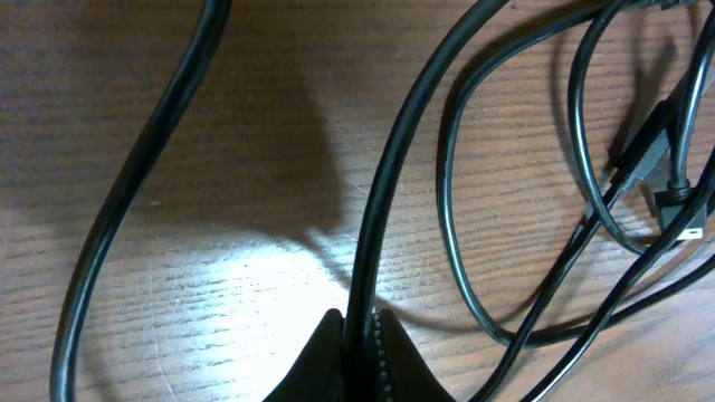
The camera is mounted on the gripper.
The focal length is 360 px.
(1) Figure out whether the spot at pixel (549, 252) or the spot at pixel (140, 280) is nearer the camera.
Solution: the spot at pixel (140, 280)
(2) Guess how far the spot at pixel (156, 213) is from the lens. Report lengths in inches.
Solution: 4 in
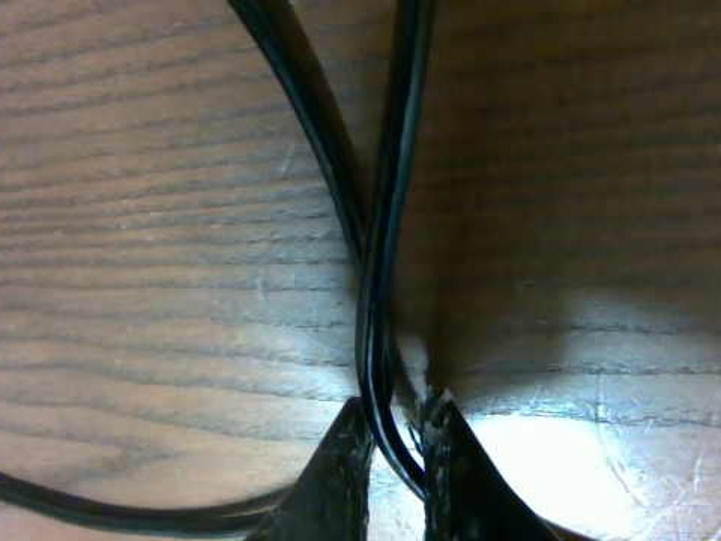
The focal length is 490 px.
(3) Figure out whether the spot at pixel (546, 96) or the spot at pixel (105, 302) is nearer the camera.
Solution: the spot at pixel (546, 96)
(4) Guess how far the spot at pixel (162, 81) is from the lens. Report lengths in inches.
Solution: 4 in
